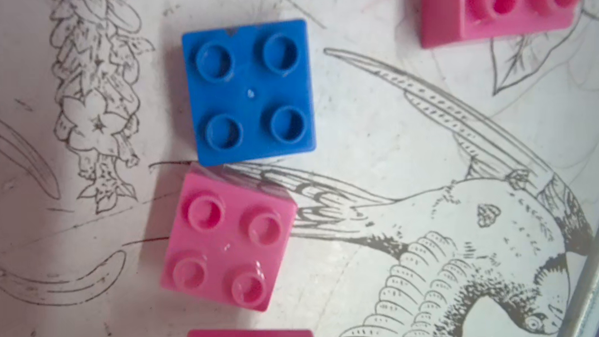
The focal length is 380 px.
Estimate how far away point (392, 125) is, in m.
0.12
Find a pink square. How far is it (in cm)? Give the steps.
Pixel: (232, 227)
Endpoints: (212, 300), (243, 186)
Apparent size = sqrt((243 - 212)^2 + (300 - 186)^2) = 118 px
Physical size: about 3.2 cm
Depth = focal length * physical size / apparent size = 380 * 3.2 / 118 = 10.3 cm
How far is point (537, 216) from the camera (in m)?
0.13
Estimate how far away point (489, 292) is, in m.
0.14
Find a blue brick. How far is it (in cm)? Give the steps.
Pixel: (246, 65)
Endpoints: (190, 100), (310, 85)
Apparent size = sqrt((310 - 190)^2 + (100 - 85)^2) = 121 px
Physical size: about 3.1 cm
Depth = focal length * physical size / apparent size = 380 * 3.1 / 121 = 9.7 cm
